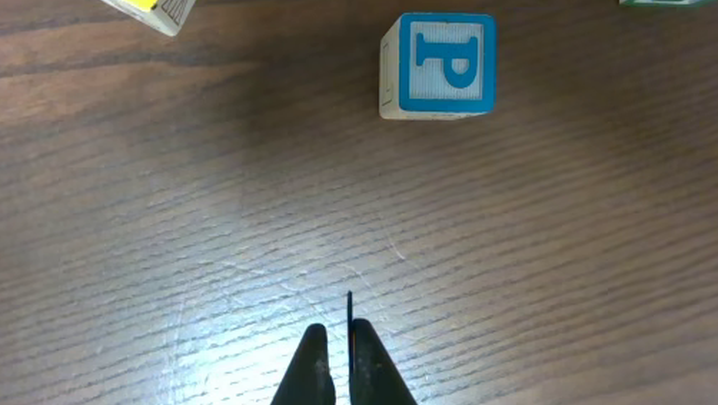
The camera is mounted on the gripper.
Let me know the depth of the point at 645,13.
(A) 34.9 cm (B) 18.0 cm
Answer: (B) 18.0 cm
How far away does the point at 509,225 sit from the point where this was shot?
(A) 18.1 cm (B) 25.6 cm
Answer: (A) 18.1 cm
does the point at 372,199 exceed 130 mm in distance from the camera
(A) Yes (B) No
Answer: (A) Yes
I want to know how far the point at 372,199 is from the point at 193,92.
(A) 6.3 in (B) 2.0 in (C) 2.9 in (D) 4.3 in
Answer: (C) 2.9 in
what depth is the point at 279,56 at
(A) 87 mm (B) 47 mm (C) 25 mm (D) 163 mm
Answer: (D) 163 mm
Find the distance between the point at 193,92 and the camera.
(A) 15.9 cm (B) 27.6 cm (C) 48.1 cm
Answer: (A) 15.9 cm
